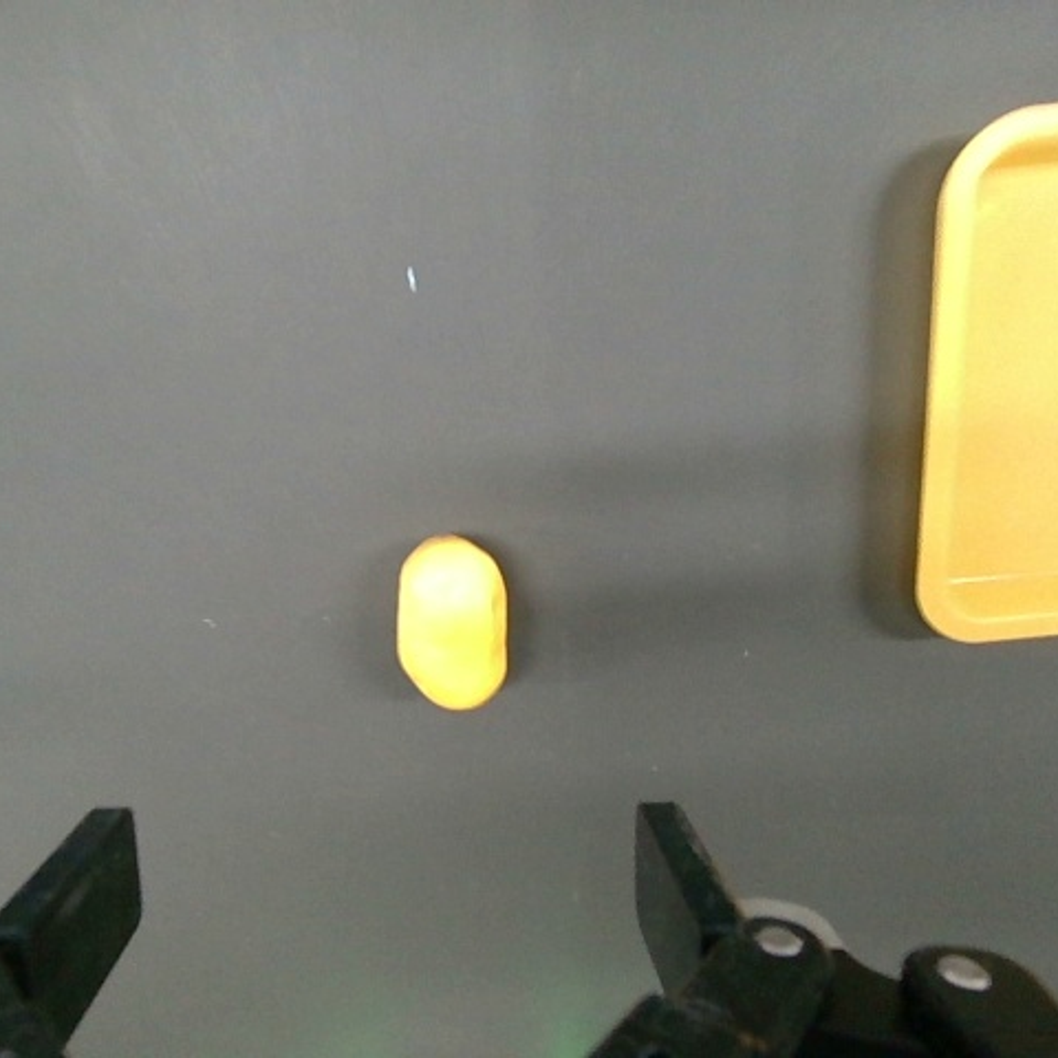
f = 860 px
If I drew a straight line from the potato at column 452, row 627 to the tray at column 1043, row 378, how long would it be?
around 331 millimeters
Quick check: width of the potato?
around 58 millimeters
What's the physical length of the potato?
around 92 millimeters
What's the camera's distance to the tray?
around 438 millimeters
